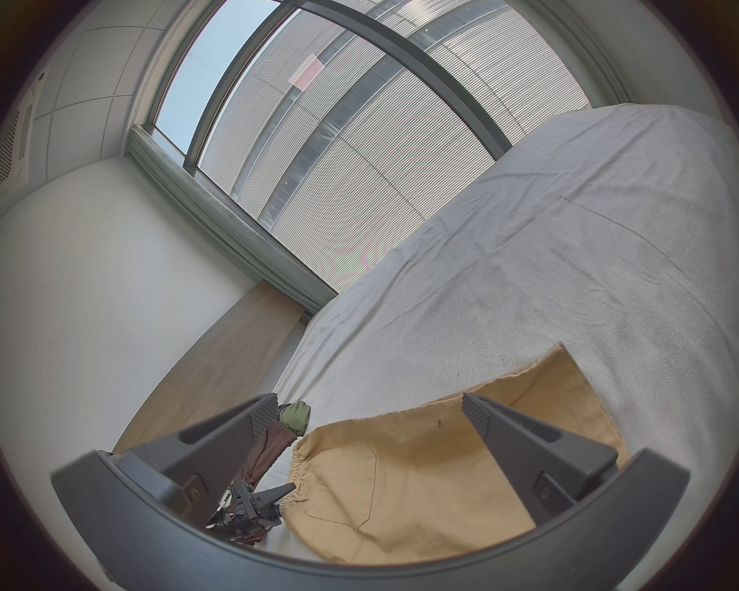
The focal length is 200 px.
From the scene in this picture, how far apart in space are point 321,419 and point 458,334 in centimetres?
38.5

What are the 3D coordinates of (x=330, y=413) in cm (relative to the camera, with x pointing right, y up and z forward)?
(-9.1, -28.3, 43.2)

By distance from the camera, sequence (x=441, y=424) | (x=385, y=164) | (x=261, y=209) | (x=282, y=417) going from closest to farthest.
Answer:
1. (x=441, y=424)
2. (x=282, y=417)
3. (x=385, y=164)
4. (x=261, y=209)

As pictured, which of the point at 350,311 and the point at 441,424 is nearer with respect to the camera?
the point at 441,424

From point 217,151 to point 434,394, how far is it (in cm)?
188.0

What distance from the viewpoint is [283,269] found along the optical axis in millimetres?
1274

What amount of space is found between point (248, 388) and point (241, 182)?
1.345 m

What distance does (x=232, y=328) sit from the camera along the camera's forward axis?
1.013 metres

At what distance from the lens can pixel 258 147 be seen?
3.336 ft

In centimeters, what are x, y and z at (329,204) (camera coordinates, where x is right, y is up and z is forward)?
(-24.0, 56.0, 115.6)

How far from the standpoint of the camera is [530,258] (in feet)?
0.912

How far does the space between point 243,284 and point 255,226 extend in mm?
425

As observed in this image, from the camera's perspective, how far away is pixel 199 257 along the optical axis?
1137 millimetres

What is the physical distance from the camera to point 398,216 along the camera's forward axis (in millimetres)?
1133

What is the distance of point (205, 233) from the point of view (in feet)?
3.948

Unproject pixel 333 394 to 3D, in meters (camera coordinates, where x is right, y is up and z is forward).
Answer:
(-0.092, -0.258, 0.481)

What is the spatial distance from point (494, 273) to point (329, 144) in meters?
1.138

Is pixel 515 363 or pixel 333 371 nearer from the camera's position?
pixel 515 363

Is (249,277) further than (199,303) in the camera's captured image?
Yes

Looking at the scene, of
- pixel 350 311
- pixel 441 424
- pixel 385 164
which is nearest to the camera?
pixel 441 424

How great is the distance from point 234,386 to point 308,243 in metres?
0.973

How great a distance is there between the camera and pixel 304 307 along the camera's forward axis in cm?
145.0

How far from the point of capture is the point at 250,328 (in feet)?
3.581
